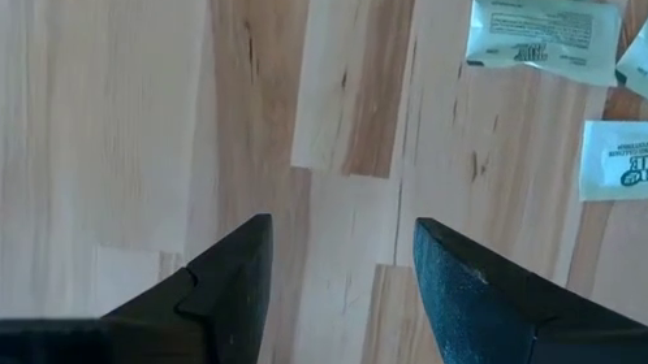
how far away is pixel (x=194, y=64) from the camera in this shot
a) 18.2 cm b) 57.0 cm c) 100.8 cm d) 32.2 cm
a
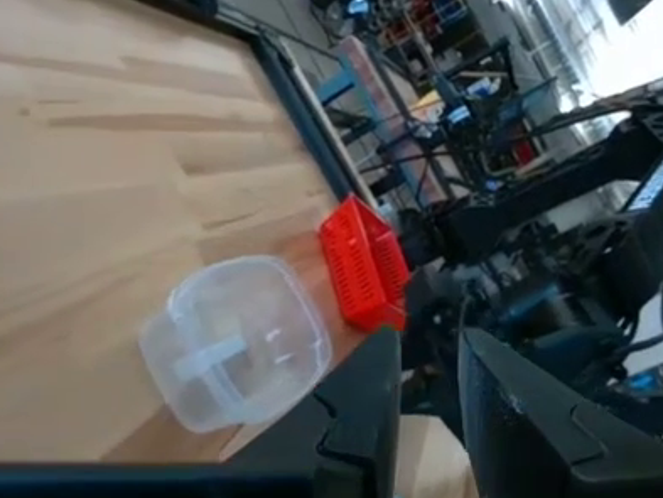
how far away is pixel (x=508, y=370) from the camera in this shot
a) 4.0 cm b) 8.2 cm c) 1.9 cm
b
